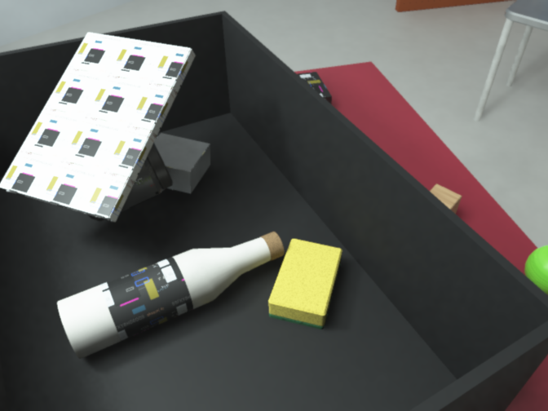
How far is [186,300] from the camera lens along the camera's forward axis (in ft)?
1.62

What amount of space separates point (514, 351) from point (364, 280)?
255mm

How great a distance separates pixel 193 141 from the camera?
0.67 m

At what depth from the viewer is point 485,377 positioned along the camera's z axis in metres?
0.29

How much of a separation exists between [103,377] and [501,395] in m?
0.36

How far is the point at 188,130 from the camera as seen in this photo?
0.77 metres

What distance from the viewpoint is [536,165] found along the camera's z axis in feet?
5.71

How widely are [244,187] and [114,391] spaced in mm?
309

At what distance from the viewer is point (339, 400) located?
451 mm

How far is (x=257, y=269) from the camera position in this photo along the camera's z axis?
568mm

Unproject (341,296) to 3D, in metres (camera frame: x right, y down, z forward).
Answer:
(0.077, 0.103, 0.537)

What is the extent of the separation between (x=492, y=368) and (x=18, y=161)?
0.50m

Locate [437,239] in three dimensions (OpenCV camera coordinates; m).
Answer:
(0.146, 0.030, 0.415)

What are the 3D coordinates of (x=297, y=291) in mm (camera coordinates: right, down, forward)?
(25, 92, 508)

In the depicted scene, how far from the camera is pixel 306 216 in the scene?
24.82 inches

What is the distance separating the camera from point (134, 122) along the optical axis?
511 millimetres

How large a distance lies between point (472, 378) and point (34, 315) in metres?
0.45
